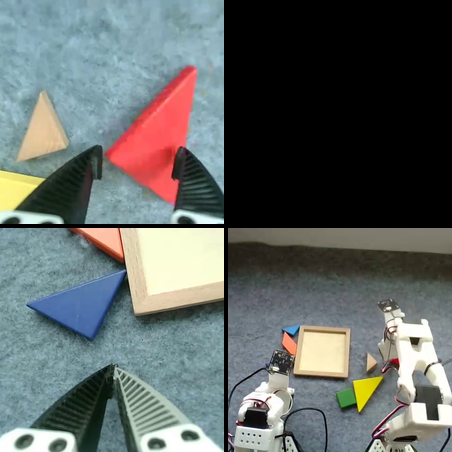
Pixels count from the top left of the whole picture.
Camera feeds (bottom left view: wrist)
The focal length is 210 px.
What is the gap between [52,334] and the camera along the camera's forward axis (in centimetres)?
14.1

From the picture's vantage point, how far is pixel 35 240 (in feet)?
0.478

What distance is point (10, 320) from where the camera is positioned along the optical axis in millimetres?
145

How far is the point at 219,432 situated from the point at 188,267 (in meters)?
0.101

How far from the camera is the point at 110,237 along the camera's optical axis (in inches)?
5.07

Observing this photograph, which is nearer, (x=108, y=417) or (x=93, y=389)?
(x=93, y=389)

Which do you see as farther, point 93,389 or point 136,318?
point 136,318

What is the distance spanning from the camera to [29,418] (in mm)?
140

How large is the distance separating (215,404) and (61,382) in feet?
0.316

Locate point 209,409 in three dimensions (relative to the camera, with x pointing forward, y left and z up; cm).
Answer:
(12.5, -5.9, -4.2)

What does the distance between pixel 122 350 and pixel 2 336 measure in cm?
8.1

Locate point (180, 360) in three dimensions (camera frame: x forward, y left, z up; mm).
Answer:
(129, -42, -13)

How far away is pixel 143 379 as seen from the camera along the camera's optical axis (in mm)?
132

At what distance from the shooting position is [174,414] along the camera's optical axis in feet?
0.280

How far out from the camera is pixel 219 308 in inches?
5.02

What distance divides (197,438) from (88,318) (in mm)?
85

